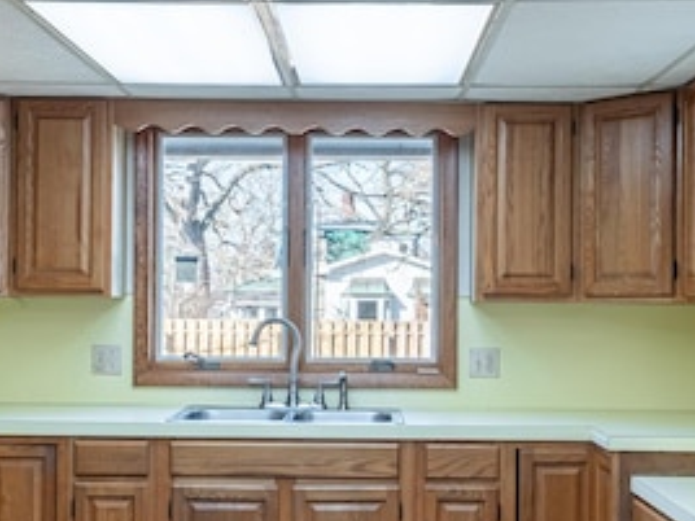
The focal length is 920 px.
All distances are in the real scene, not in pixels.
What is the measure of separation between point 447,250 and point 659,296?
879mm

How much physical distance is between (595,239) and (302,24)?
148 cm

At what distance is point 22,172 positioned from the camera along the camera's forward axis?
3.56m

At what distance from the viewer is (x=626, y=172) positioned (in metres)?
3.41

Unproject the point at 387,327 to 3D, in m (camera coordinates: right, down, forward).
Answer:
(0.17, 0.29, 3.85)

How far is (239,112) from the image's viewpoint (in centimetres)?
363

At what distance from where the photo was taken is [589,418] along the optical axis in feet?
11.6

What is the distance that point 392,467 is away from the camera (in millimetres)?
3255

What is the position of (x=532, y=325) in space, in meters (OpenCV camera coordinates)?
(0.76, 0.27, 3.79)

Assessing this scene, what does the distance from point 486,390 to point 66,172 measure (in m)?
1.89

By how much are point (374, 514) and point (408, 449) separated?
0.26 meters

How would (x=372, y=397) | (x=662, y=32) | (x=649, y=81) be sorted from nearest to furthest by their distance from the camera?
1. (x=662, y=32)
2. (x=649, y=81)
3. (x=372, y=397)

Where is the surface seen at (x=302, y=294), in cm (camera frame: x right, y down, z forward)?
(-19, 14, 384)

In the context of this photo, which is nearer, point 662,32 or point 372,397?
point 662,32

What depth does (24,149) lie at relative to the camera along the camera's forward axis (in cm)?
356

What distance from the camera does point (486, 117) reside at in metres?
3.55

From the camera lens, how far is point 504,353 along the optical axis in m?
3.78

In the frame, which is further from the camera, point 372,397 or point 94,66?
point 372,397

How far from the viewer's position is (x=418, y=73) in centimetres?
313

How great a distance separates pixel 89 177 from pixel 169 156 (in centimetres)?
42

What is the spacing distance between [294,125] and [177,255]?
2.50 feet

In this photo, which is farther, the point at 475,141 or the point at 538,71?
the point at 475,141

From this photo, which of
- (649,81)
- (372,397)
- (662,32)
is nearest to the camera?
(662,32)
